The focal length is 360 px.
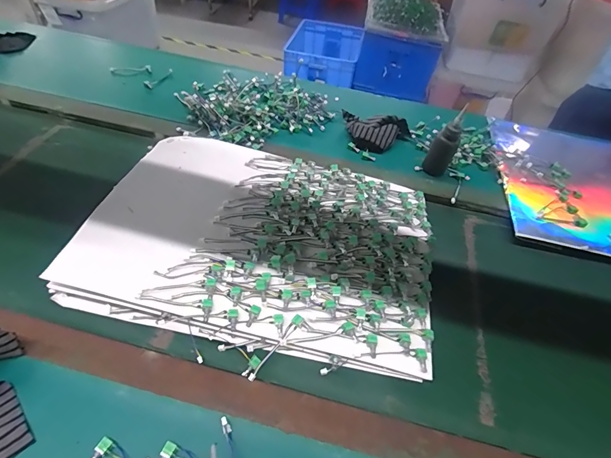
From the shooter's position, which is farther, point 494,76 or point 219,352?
point 494,76

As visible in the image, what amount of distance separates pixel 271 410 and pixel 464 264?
1.256ft

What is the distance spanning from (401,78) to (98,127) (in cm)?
172.8

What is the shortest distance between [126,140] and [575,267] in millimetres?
854

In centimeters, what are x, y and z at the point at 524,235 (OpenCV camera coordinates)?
(38.6, 1.2, 62.7)

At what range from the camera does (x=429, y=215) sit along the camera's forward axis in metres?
0.648

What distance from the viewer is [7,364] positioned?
0.403 meters

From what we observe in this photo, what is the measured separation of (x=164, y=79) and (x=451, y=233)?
2.514ft

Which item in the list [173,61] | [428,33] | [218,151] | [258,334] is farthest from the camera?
[428,33]

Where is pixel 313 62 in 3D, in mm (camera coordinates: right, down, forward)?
(48, -953, 2035)

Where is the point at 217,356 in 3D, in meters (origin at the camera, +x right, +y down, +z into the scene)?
(-0.111, 0.161, 0.450)

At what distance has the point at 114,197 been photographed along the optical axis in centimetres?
53.6

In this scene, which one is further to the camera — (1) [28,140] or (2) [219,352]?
(1) [28,140]

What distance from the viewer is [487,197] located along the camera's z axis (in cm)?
69.5

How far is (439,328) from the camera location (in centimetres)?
50.3

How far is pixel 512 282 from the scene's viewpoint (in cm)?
57.8

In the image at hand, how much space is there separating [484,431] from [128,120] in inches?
31.95

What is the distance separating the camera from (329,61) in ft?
6.713

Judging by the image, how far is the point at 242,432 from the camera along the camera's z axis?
0.382 meters

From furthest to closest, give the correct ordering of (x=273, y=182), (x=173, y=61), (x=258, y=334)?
(x=173, y=61) > (x=273, y=182) > (x=258, y=334)

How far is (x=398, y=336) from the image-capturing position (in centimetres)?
45.4

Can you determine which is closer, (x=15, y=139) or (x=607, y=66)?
(x=15, y=139)

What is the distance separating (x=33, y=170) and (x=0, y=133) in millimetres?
152
